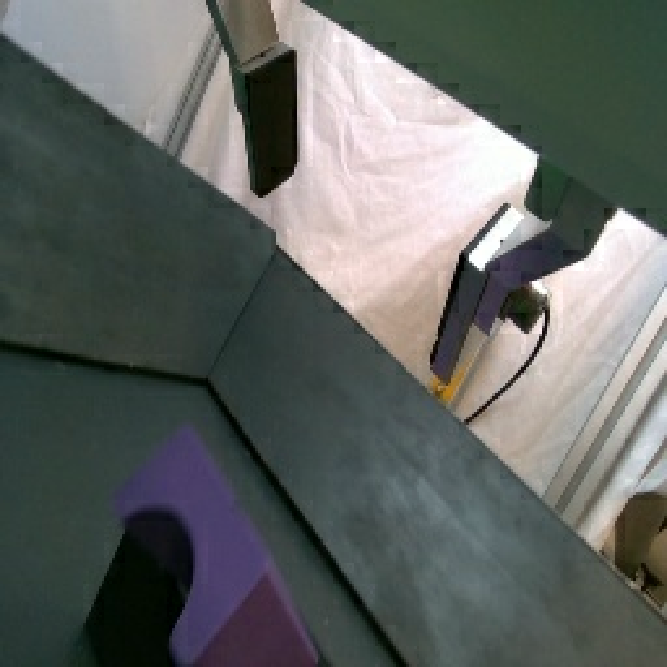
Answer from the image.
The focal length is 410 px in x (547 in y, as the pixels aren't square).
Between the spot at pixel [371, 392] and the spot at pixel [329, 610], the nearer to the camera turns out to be the spot at pixel [329, 610].
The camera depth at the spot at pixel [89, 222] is 40.4 cm.
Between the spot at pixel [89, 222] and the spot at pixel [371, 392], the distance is 33.7 cm.
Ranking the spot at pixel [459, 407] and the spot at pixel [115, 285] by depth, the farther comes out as the spot at pixel [459, 407].
